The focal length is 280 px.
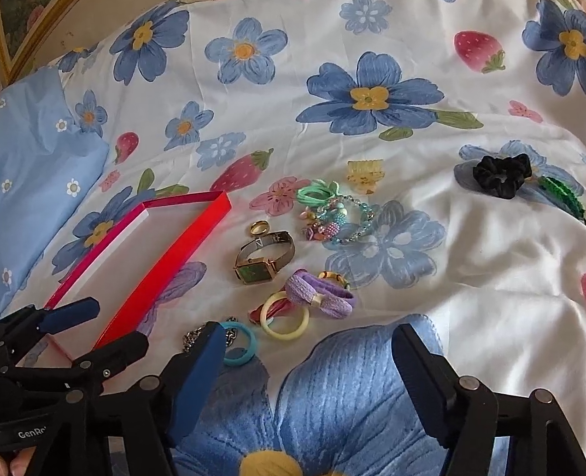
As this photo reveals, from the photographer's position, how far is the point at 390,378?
0.140 m

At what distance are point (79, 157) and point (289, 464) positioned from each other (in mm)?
895

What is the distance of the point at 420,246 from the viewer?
226 mm

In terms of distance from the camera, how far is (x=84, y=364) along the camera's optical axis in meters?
0.109

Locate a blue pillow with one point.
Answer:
(10, 184)

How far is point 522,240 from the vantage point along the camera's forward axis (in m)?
0.189

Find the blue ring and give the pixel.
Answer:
(238, 343)

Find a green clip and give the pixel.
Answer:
(566,193)

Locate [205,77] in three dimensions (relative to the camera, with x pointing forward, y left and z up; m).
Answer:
(0.562, 0.206, 0.376)

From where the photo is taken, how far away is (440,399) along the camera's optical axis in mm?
64

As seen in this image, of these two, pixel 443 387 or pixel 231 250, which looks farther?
pixel 231 250

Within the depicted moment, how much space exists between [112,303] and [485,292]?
1.283 ft

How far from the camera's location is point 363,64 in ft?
1.640

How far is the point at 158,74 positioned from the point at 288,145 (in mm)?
437

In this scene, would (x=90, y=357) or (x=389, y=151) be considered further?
(x=389, y=151)

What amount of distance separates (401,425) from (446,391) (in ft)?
0.263

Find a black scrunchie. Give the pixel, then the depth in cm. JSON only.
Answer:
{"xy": [501, 173], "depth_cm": 23.8}

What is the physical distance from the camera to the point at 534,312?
13.4 centimetres

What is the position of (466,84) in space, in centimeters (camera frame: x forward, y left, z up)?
(42.9, -34.1, 31.4)

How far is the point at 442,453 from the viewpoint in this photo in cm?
10.0
